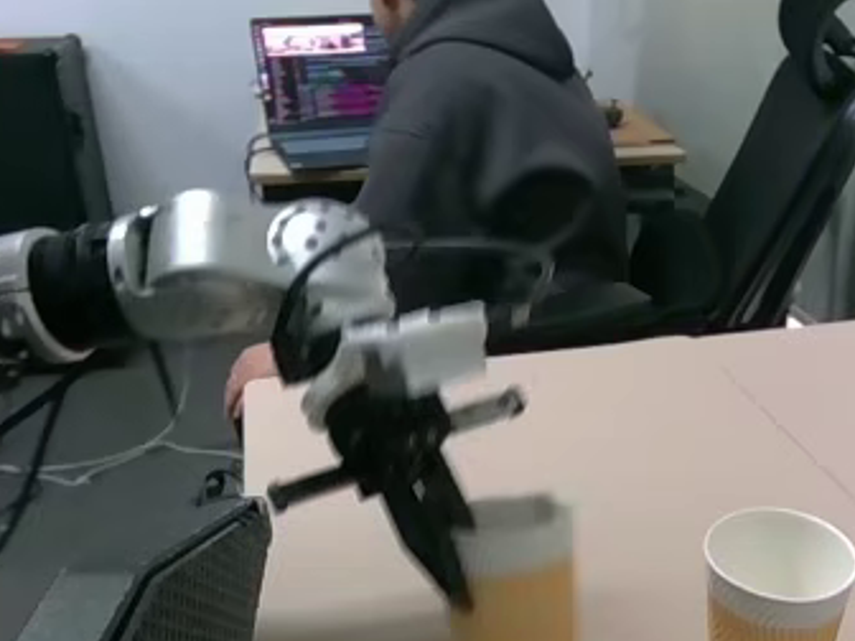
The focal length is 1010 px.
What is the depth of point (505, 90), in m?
1.20
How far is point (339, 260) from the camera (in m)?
0.44
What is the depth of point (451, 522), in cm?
43.6
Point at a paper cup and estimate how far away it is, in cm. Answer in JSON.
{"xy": [782, 565], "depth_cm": 49.2}
